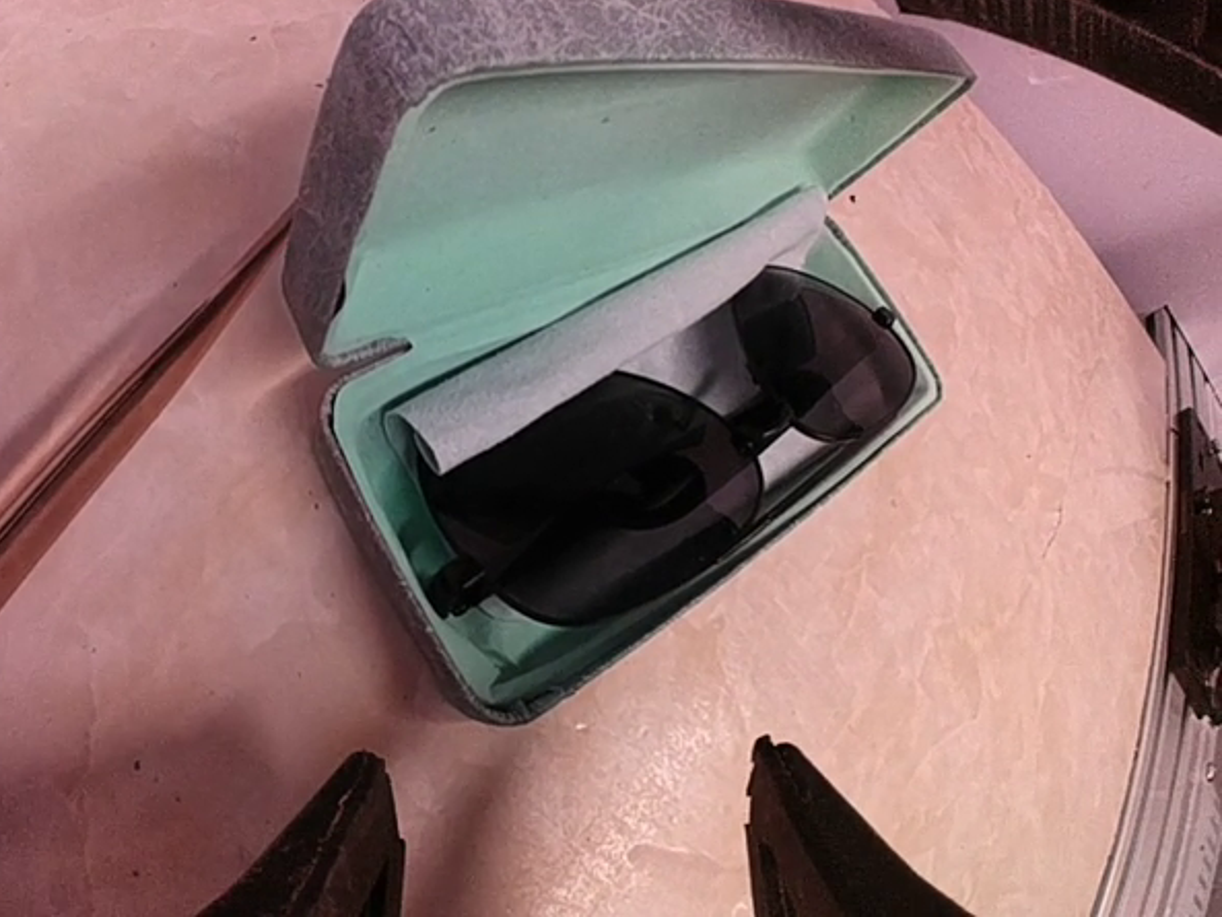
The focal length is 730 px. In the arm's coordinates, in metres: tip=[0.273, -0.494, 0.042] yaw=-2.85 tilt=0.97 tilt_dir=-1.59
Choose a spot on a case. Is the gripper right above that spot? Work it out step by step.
Case: pixel (431, 248)
Spot straight below the gripper: (499, 777)
Offset right in the image: about -0.027 m
Offset up in the image: about 0.078 m
Image right, in the arm's axes = (cos(yaw), sin(yaw)) = (cos(-2.85), sin(-2.85)) = (-0.958, -0.287)
Image up, in the arm's axes = (-sin(yaw), cos(yaw)) = (0.287, -0.958)
Move = offset right * image right + offset up * image up = -0.027 * (-0.958, -0.287) + 0.078 * (0.287, -0.958) = (0.048, -0.067) m
Goal = tip + move = (0.273, -0.494) + (0.048, -0.067) = (0.321, -0.561) m
Distance to move = sqrt(0.048^2 + (-0.067)^2) = 0.082 m
Lined up (within 0.02 m)? 0.082 >= 0.02, so no
